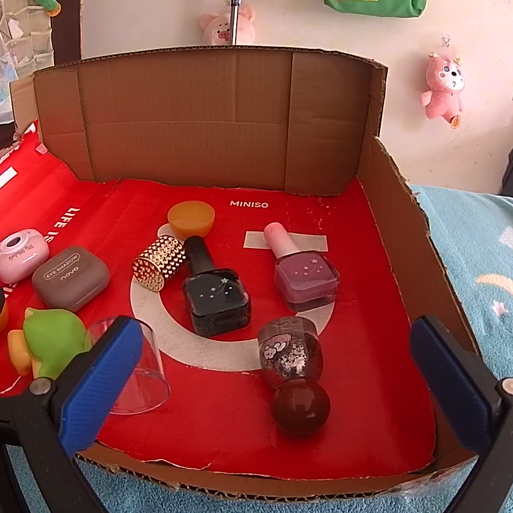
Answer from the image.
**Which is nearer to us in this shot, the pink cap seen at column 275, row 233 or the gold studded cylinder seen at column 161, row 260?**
I'd say the gold studded cylinder.

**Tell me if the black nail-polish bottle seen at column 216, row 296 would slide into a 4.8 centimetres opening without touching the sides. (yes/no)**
yes

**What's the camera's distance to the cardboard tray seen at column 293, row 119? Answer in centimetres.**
Its depth is about 27.3 centimetres.

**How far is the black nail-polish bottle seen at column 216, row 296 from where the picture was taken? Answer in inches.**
It's roughly 6.8 inches from the lens.

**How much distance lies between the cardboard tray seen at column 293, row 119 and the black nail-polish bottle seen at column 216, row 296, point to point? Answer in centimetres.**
Somewhere around 17.1 centimetres.

